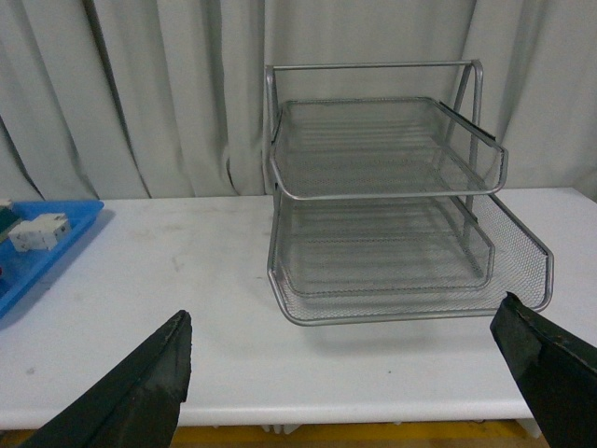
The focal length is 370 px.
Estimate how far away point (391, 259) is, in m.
0.56
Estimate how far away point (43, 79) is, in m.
0.61
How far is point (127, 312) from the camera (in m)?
0.48
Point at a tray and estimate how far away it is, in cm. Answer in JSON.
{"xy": [353, 260], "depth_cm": 56.2}
